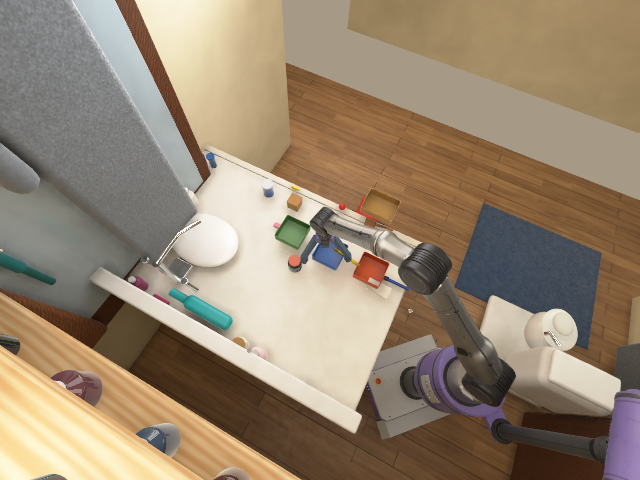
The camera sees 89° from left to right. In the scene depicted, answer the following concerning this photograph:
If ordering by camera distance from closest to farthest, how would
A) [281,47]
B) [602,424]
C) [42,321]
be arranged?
[42,321], [602,424], [281,47]

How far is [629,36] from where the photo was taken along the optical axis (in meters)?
2.844

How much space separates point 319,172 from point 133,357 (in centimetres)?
209.8

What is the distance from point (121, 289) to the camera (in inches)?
53.94

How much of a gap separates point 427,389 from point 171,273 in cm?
129.5

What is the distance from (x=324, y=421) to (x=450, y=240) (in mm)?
1747

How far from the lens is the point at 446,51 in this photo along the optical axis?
3.653m

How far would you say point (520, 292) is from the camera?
2.617m

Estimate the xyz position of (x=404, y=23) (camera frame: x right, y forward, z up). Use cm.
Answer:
(93.8, 361.9, 240.4)

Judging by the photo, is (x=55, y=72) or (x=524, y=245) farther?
(x=524, y=245)

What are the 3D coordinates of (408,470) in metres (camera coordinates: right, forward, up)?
(0.569, 2.093, -1.481)

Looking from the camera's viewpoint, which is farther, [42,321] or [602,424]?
[602,424]

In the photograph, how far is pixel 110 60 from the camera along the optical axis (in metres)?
1.057

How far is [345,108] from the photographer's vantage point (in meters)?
3.414

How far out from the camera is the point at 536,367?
1755 millimetres

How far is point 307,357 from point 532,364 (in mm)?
1278

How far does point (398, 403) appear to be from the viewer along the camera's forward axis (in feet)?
6.694

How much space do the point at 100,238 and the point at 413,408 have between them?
76.77 inches

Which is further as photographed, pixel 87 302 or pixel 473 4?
pixel 473 4

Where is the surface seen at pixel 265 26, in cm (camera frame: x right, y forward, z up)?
(-33.2, 198.5, 130.0)

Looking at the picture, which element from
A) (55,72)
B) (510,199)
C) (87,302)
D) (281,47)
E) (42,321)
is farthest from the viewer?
(510,199)

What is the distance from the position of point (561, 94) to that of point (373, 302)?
11.455 feet

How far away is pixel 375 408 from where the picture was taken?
2066 mm
